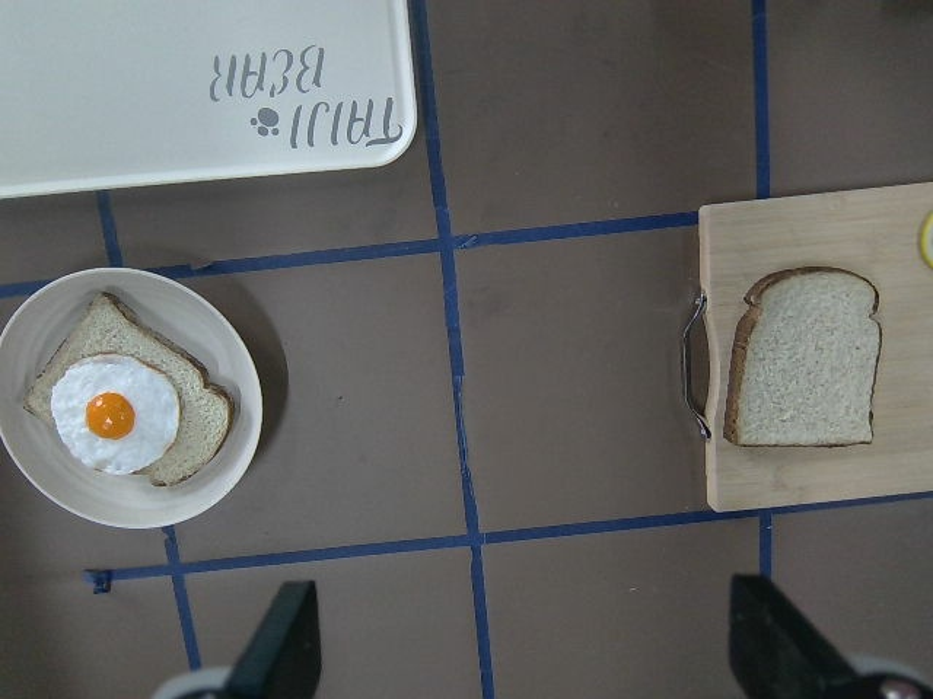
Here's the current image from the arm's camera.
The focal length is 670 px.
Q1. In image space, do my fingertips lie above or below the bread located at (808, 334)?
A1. Below.

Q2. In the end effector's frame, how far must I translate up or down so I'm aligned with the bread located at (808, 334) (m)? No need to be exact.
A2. 0.04 m up.

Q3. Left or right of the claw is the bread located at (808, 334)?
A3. Right.

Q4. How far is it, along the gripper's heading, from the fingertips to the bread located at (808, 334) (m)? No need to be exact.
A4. 0.34 m.

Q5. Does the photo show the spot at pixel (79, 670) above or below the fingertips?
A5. Below.

